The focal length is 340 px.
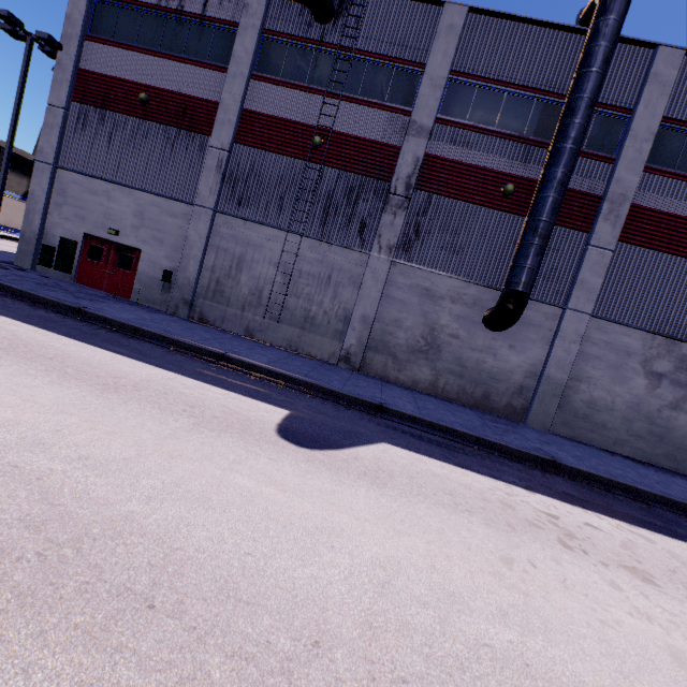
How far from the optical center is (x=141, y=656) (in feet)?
7.38

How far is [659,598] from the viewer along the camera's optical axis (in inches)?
186

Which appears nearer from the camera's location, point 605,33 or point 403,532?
point 403,532

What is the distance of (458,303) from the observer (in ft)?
46.3

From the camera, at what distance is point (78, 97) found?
15.6 m

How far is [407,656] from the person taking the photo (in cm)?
280

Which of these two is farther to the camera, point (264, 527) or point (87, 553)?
point (264, 527)

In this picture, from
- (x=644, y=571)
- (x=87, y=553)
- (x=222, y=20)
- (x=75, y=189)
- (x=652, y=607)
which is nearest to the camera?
(x=87, y=553)

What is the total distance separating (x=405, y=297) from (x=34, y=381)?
1186 centimetres

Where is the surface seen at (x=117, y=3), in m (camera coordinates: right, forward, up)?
(-9.94, 15.12, 14.95)

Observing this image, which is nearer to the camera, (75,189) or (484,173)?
(484,173)

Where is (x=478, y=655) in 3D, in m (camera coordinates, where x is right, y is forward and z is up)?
(1.18, 3.00, -2.73)

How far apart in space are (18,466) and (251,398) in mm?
4553

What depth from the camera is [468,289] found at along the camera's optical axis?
14039 mm

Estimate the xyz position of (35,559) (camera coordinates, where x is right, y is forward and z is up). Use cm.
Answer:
(-240, 268, -169)

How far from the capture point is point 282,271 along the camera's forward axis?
48.9 ft

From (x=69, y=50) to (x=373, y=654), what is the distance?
23.5 m

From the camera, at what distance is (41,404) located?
5.00 metres

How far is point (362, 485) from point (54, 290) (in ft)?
45.4

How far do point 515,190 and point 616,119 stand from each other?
4.46 metres

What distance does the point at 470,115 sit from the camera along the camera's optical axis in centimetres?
1378

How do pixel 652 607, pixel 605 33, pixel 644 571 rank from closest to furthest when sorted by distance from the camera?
pixel 652 607 → pixel 644 571 → pixel 605 33

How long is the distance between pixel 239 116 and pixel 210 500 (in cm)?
1596
